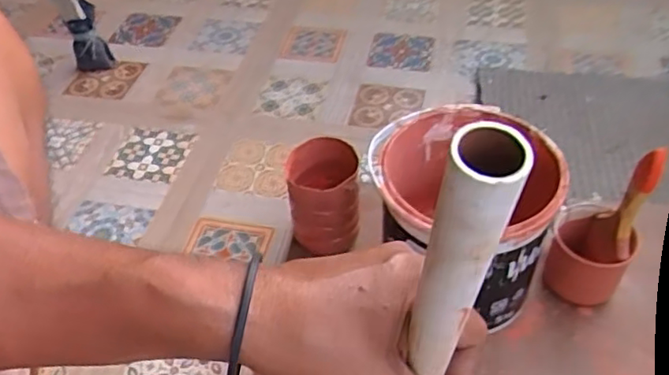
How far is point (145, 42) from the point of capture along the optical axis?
1144mm

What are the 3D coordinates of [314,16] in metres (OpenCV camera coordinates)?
(-0.039, -0.337, 1.185)

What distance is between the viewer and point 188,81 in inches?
41.15

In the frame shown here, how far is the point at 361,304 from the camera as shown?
0.266 metres

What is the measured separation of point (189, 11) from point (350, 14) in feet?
1.083

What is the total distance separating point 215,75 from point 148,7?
30.4cm

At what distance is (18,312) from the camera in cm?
25.1

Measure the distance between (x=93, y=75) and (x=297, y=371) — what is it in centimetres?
94.6

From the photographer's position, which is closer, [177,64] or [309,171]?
[309,171]

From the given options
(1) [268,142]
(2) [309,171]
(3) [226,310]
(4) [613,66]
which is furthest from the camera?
(4) [613,66]

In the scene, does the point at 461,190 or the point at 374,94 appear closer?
the point at 461,190

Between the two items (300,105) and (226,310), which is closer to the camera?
(226,310)

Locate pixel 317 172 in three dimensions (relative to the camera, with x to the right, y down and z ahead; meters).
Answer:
(-0.020, -0.018, 0.719)

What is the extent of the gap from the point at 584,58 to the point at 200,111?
66.0 cm

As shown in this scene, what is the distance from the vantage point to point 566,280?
2.239ft

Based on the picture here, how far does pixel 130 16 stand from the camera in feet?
3.982

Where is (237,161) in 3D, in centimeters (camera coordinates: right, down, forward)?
(-14.7, -3.9, 91.2)

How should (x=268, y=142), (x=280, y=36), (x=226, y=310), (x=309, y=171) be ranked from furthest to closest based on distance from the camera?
(x=280, y=36) > (x=268, y=142) > (x=309, y=171) > (x=226, y=310)

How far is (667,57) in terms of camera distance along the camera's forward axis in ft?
3.420

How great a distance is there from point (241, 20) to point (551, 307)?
0.796m

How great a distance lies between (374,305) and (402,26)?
98.4 centimetres

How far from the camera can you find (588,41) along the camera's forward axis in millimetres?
1069

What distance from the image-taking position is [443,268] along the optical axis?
199mm
